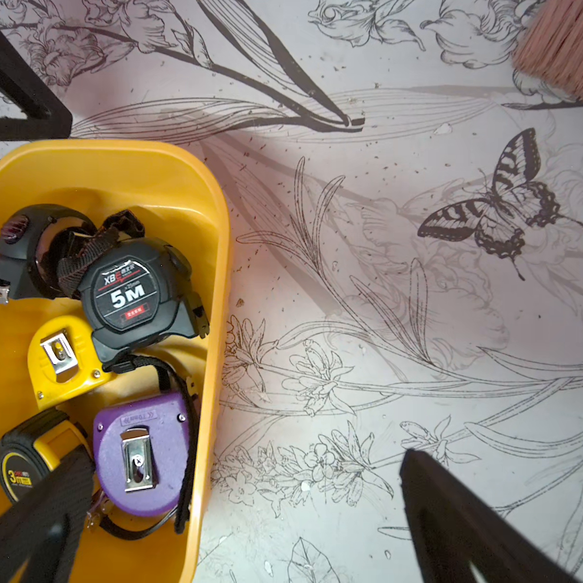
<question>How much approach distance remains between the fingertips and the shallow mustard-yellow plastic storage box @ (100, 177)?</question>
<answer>0.165m.</answer>
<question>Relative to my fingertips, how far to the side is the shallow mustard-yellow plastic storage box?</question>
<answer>Left 0.100m.</answer>
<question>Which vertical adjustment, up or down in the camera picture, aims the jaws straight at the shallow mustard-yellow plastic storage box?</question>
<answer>Up.</answer>
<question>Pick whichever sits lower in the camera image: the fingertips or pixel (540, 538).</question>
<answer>Pixel (540, 538).</answer>
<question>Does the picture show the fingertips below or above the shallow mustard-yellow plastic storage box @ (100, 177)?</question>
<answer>Below.</answer>
